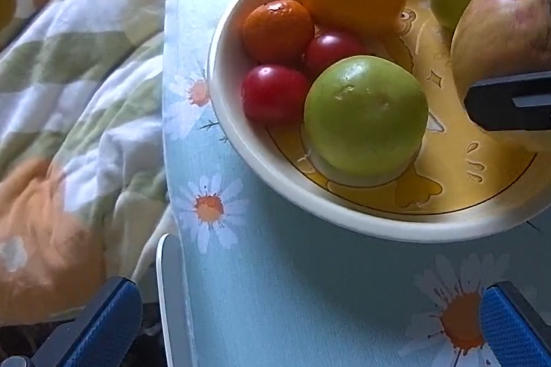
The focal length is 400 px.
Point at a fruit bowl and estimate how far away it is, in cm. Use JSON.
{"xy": [470, 184], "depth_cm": 17.9}
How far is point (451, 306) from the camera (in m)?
0.162
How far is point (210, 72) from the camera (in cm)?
18.1
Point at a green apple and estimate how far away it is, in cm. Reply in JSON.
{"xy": [364, 107], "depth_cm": 14.8}
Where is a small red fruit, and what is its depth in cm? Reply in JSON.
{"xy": [273, 89], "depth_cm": 18.0}
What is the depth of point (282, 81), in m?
0.182
